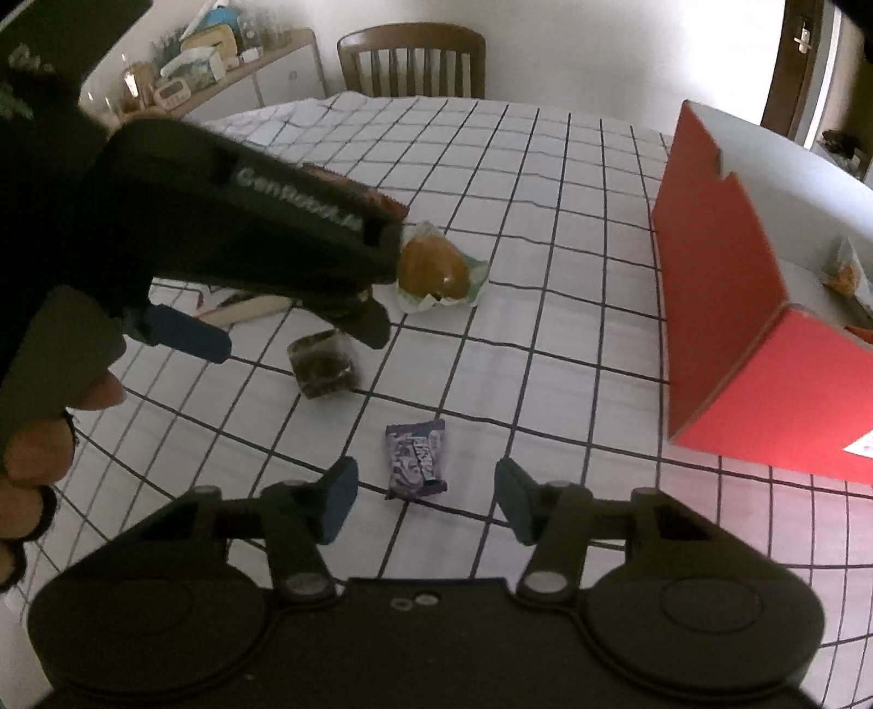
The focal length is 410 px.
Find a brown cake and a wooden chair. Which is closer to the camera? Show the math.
Brown cake: pixel (325, 363), depth ~ 19.7 cm
Wooden chair: pixel (412, 60), depth ~ 85.5 cm
Comparison: 19.7 < 85.5
Closer to the camera: brown cake
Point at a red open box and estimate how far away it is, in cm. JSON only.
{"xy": [721, 306], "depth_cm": 14.1}
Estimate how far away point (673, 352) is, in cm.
19.6
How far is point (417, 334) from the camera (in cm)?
22.9
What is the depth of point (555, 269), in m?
0.248
